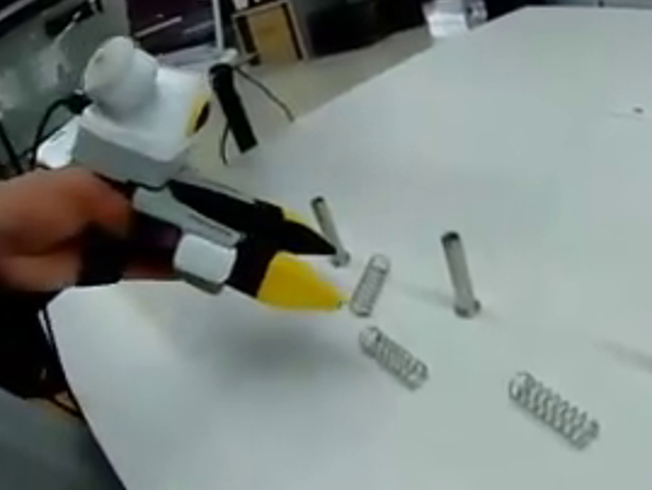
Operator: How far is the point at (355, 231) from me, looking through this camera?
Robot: Roughly 17.6 in.
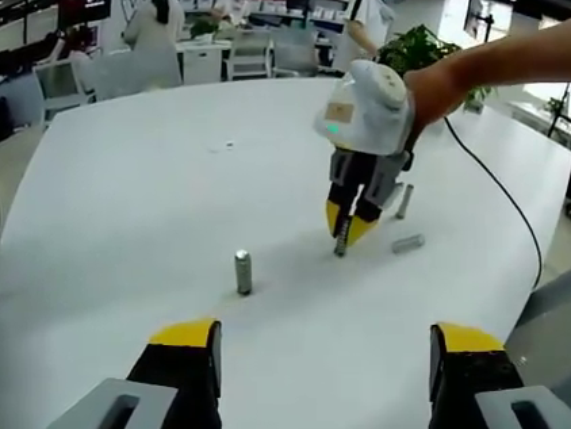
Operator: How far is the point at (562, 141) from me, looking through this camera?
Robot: Roughly 71.0 in.
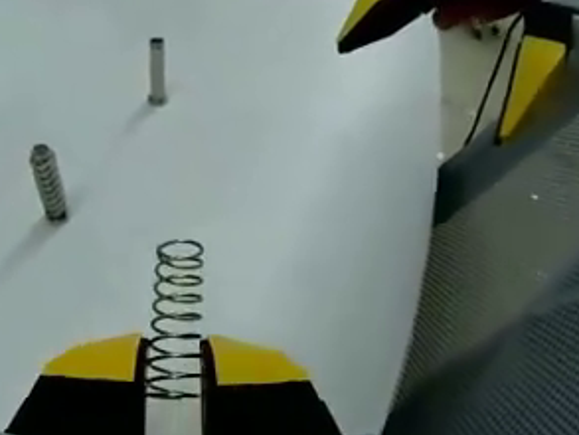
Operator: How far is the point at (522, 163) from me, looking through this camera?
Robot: Roughly 11.5 in.
